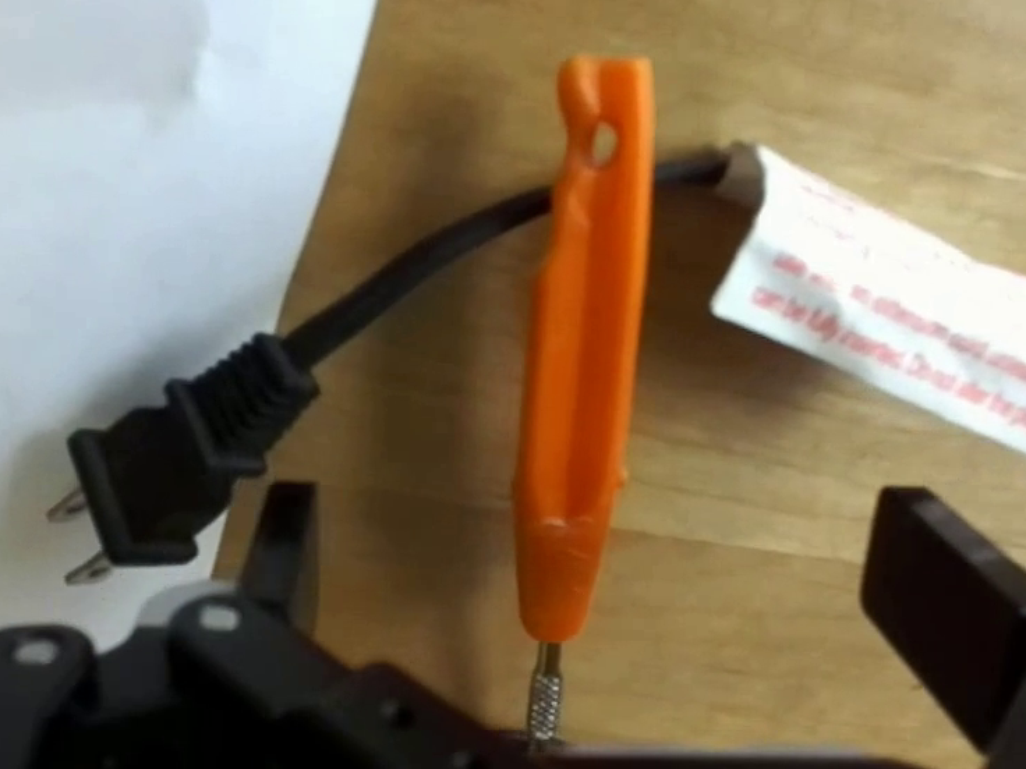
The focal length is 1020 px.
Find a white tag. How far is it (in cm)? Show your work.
Position in the image: (912, 303)
Edge pixels: (875, 386), (941, 239)
Apparent size = √((941 − 875)² + (386 − 239)²) = 161 px
Actual size ≈ 2.5 cm
Depth = focal length × actual size / apparent size = 1020 × 2.5 / 161 = 15.8 cm
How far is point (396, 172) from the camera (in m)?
0.166
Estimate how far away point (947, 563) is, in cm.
13.6
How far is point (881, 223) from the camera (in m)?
0.155
